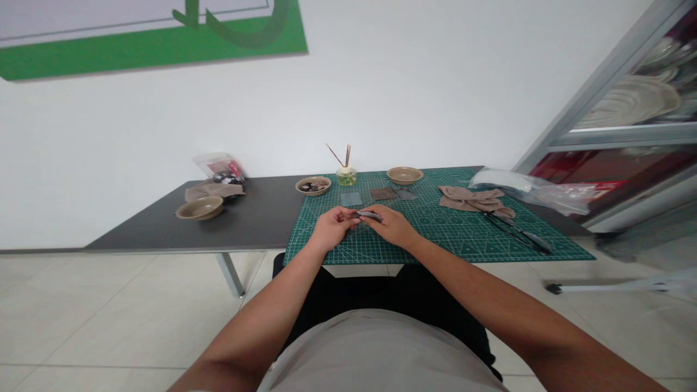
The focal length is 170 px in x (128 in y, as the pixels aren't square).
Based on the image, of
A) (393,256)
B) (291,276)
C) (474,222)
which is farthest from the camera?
(474,222)

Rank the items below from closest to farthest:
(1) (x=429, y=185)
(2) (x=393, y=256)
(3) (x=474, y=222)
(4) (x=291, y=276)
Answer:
(4) (x=291, y=276) → (2) (x=393, y=256) → (3) (x=474, y=222) → (1) (x=429, y=185)

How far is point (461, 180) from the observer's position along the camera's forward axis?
0.556 m

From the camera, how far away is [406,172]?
563 mm

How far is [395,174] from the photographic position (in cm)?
56.4

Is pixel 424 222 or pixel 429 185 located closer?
pixel 424 222

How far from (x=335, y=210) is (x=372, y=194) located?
19.8 cm

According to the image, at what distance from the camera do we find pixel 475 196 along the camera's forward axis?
45.6 centimetres

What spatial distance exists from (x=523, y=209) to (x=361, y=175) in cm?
47.0

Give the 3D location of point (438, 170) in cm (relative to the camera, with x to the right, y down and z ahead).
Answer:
(34.2, -12.6, 62.6)

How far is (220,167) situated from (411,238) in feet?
2.444

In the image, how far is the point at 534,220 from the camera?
394 mm

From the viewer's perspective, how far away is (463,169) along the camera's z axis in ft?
2.029

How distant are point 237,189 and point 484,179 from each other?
0.794 meters

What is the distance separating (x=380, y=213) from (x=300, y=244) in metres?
0.208

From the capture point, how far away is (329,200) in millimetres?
523

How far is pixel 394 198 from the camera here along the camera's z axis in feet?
1.656

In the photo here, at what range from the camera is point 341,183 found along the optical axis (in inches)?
23.30

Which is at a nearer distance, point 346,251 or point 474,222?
point 346,251

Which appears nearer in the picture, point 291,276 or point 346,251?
point 291,276

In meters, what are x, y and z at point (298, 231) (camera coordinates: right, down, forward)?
(-0.117, 0.115, 0.419)

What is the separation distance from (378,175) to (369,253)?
1.258 feet

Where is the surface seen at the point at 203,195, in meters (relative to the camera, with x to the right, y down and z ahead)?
(-0.465, -0.007, 0.554)
